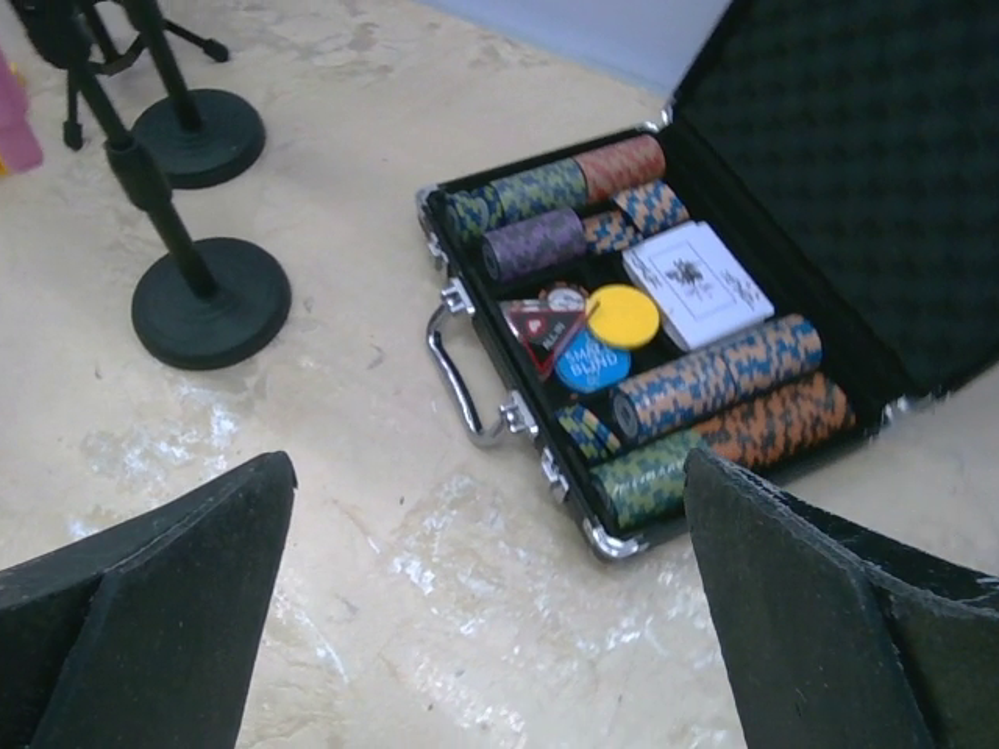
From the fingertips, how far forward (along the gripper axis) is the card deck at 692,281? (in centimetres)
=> 29.4 centimetres
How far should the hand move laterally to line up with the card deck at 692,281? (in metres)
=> 0.143 metres to the right
